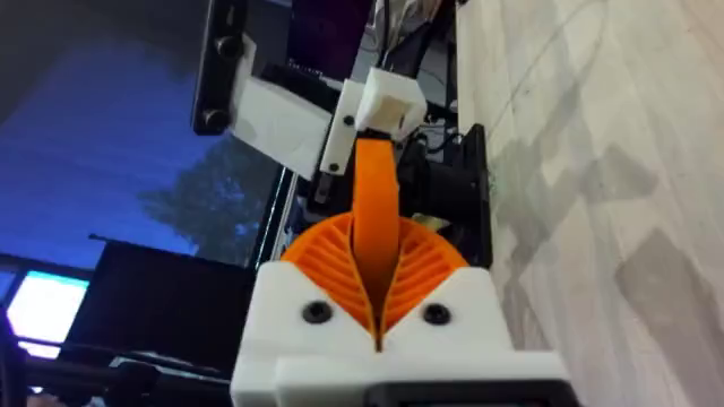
* **the point at (2, 96) depth value:** 2.37 metres
* **distance from camera to the point at (365, 115):** 0.26 metres
* **estimated depth of the point at (312, 16):** 1.89 metres
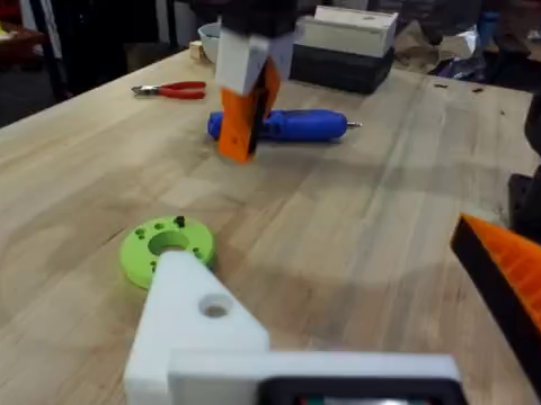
* **the point at (162, 54) depth value:** 2.34 metres
* **distance from camera to the point at (140, 203):** 0.48 metres
* **estimated depth of the point at (212, 383):** 0.10 metres
